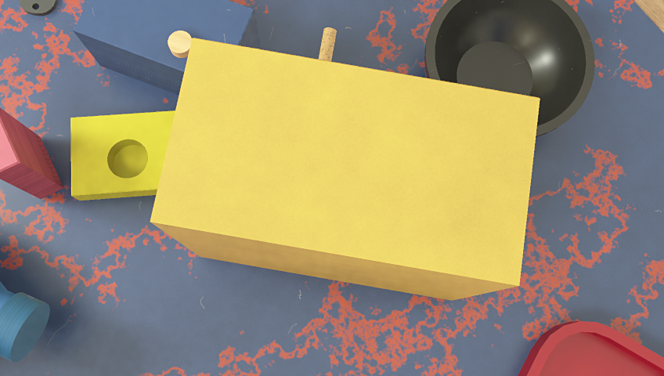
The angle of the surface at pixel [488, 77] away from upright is 90°.
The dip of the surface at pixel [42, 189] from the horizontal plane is 90°.
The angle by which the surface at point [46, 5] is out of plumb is 89°.
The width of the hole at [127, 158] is 22 mm.
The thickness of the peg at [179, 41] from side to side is 12 mm.
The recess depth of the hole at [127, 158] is 11 mm.
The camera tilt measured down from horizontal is 78°.
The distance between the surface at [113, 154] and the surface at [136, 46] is 64 mm.
